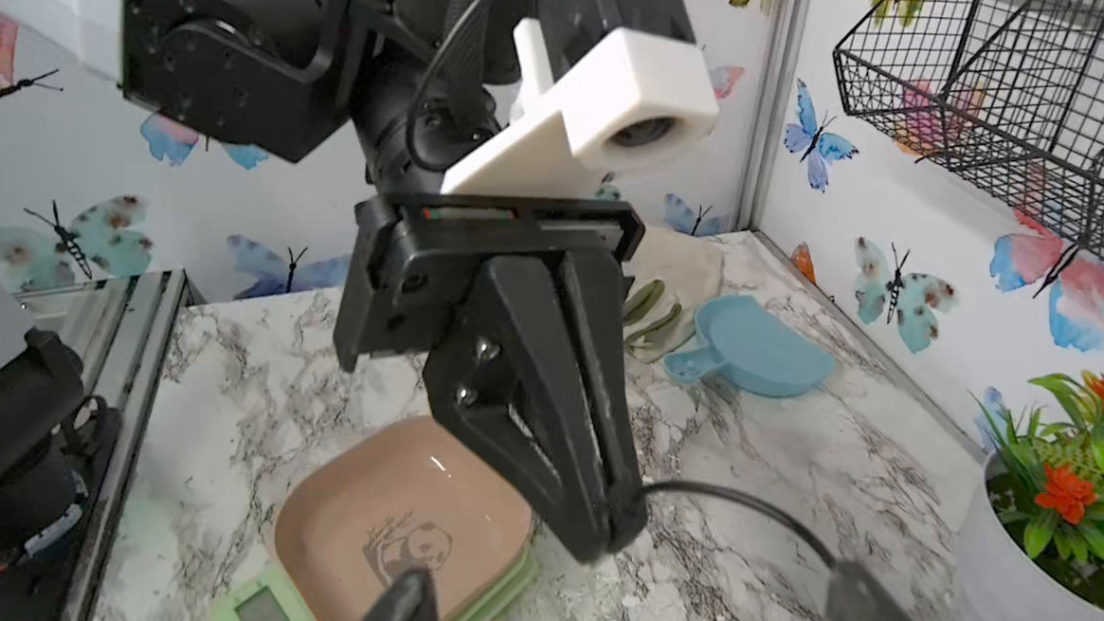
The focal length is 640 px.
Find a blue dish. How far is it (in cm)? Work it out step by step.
Location: (751, 351)
Endpoints: (697, 326), (791, 395)
Size in the image = sqrt((791 - 697)**2 + (395 - 326)**2) = 117 px
Actual size ~ 11.7 cm
Distance from the camera = focal length * actual size / size in the image = 640 * 11.7 / 117 = 64.0 cm
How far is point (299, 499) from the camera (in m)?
0.421
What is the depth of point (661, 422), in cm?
59.5
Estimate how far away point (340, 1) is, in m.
0.222
